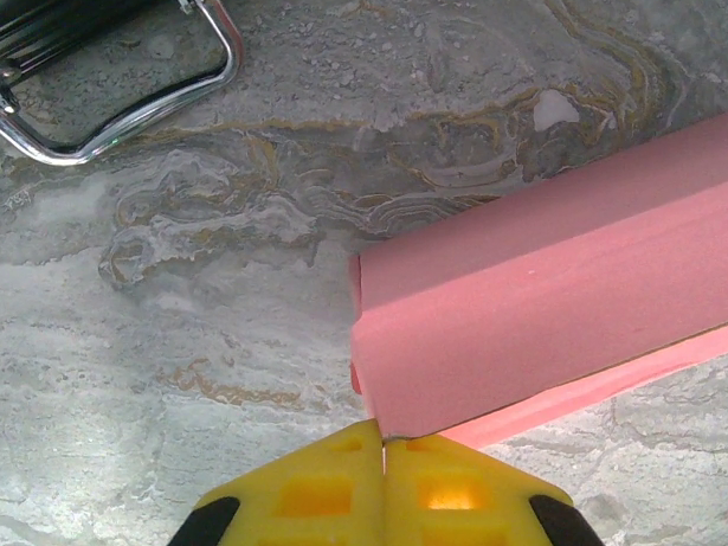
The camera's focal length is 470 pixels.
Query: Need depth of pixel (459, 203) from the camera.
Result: About 220 millimetres.
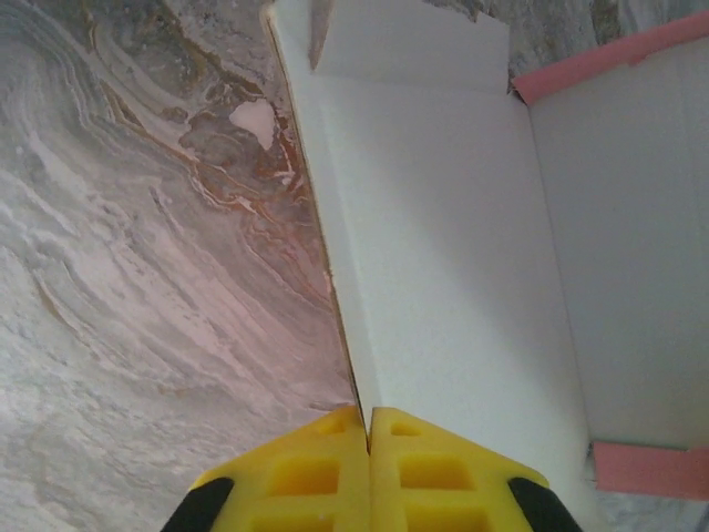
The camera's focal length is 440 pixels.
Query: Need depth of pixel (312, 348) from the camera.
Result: About 223 millimetres.
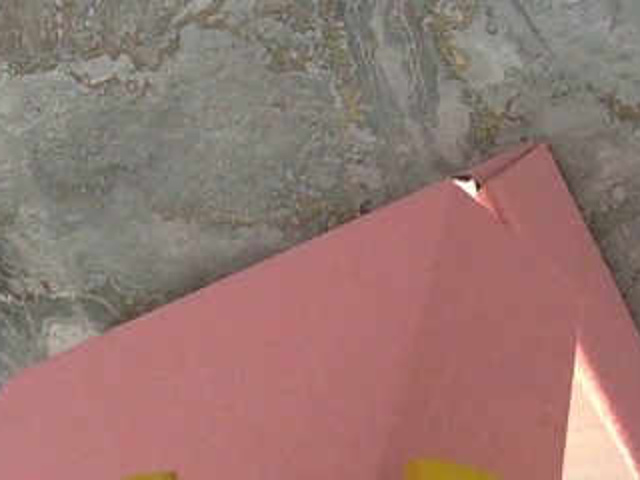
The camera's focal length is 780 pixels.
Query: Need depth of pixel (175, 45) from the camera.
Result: About 202 millimetres.
